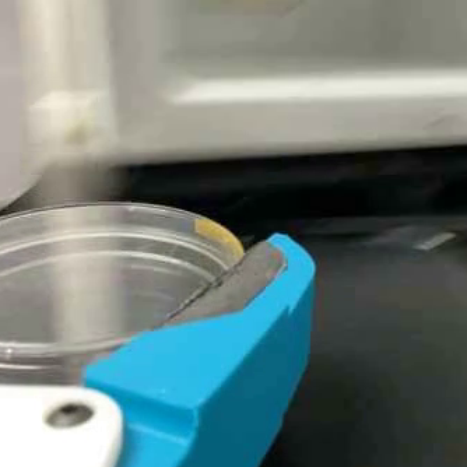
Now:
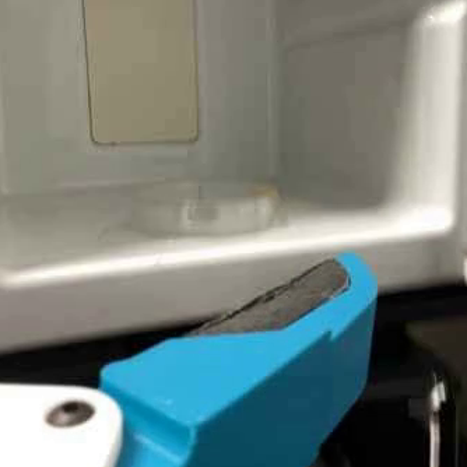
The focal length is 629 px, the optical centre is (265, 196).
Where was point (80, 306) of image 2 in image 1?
[230, 128]
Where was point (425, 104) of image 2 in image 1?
out of view
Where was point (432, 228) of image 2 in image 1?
out of view
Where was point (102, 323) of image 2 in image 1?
[248, 146]
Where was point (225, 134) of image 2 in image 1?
[325, 0]
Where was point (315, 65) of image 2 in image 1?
out of view
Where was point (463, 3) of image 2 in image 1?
out of view
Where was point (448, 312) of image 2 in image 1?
out of view
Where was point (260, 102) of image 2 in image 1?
out of view
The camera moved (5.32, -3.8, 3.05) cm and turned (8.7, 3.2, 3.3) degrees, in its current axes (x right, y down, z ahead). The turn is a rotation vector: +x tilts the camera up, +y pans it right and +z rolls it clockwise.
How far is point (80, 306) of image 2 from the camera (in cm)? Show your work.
Match in image 1: (230, 128)
Lens distortion: small
Without the rotation = (230, 128) rotated by (-8.7, -3.2, -3.3) degrees = (194, 227)
Disparity in x = 194 − 80 = 114 px
Pixels from centre = 194 − 265 = -71 px
Depth = (focal length × move right − pixels from centre × move ahead) / disparity = (629 × 5.32 − (-71) × 3.05) / 114 = (3346.28 − (-216.55)) / 114 = 3562.83 / 114 = 31.3 cm
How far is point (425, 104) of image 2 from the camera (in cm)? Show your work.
Match in image 1: out of view, so can't triangulate
Estimated depth ≈ 39.2 cm
